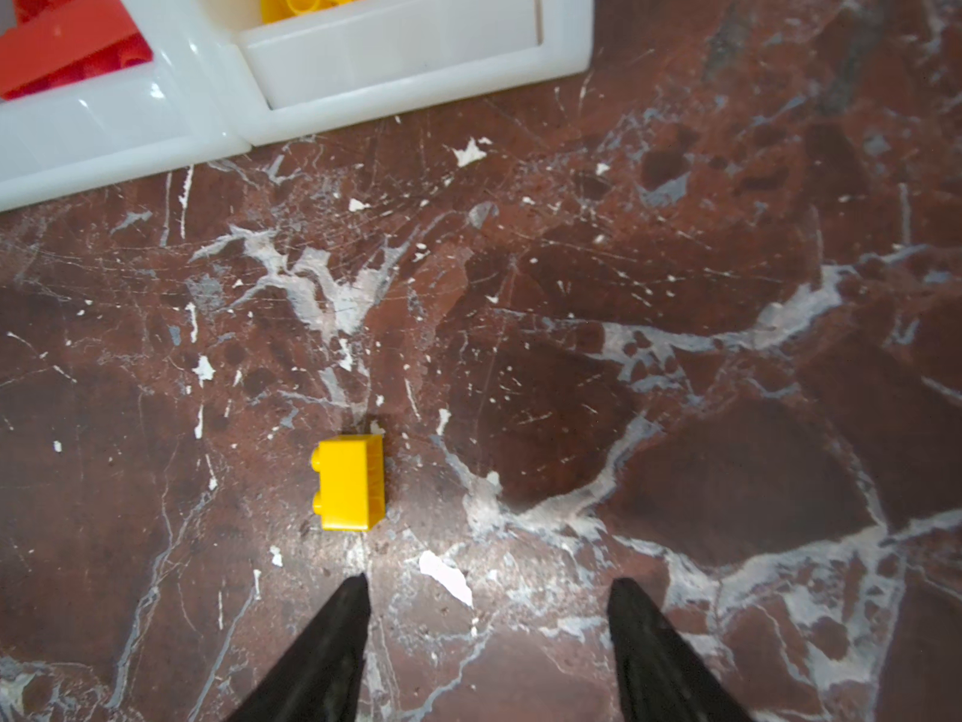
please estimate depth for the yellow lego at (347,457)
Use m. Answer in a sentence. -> Seen from the camera, the yellow lego at (347,457) lies at a depth of 0.153 m.
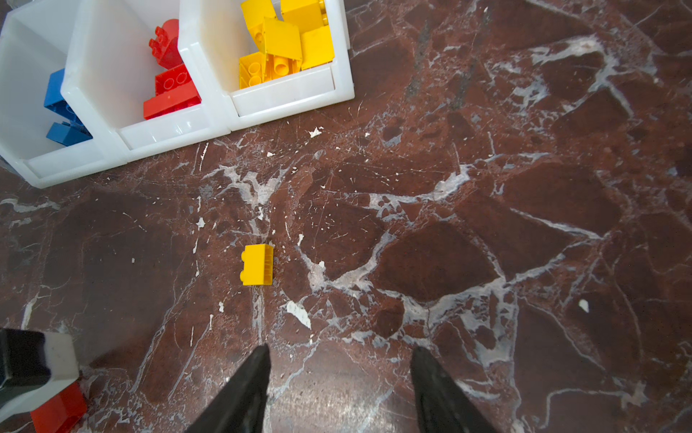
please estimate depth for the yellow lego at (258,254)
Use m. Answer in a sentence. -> Seen from the camera, the yellow lego at (258,254) lies at a depth of 0.206 m.
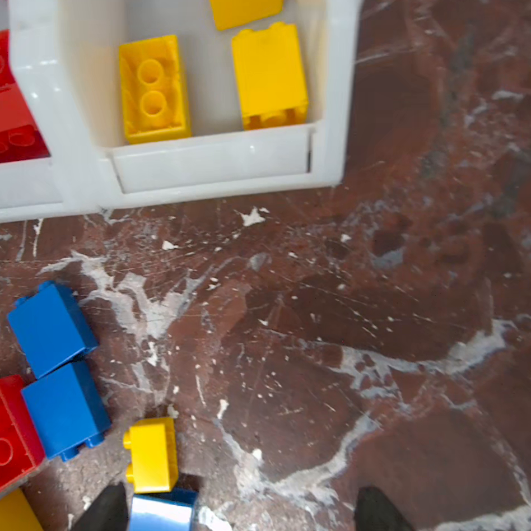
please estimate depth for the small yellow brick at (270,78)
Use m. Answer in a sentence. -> Seen from the camera, the small yellow brick at (270,78) lies at a depth of 0.181 m.
